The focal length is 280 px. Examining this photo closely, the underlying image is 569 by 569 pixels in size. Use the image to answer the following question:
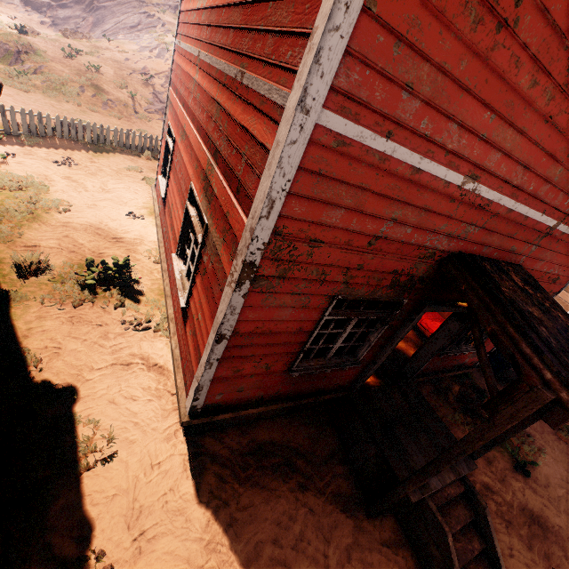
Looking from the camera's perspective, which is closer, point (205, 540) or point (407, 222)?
point (407, 222)

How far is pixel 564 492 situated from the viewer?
6598 mm

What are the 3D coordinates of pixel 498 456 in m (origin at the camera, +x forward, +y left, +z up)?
(6.64, -4.99, -4.02)

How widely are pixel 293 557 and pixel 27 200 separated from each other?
33.9 feet

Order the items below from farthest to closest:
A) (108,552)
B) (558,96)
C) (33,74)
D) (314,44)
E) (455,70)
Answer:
(33,74) → (108,552) → (558,96) → (455,70) → (314,44)

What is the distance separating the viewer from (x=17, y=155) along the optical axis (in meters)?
9.66

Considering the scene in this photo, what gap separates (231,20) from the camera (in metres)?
3.38

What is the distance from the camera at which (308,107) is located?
1974 mm

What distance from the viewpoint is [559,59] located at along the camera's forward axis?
99.3 inches

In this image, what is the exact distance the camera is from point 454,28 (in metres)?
2.02

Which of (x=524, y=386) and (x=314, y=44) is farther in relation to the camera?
(x=524, y=386)

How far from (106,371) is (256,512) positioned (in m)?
3.43

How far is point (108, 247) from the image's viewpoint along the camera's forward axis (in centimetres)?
769

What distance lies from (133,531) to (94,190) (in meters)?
9.95

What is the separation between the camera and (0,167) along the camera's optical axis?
8.73m

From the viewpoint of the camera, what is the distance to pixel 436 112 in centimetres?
242

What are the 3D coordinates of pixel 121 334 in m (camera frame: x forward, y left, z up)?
(5.77, 3.31, -1.02)

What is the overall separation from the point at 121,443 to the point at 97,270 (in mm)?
3999

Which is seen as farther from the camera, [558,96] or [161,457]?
[161,457]

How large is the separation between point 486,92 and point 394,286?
7.39 feet

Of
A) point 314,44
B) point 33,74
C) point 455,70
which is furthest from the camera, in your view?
point 33,74

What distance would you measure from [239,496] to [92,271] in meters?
5.67

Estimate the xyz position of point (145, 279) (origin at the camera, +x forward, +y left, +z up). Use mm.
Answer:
(7262, 3551, 125)
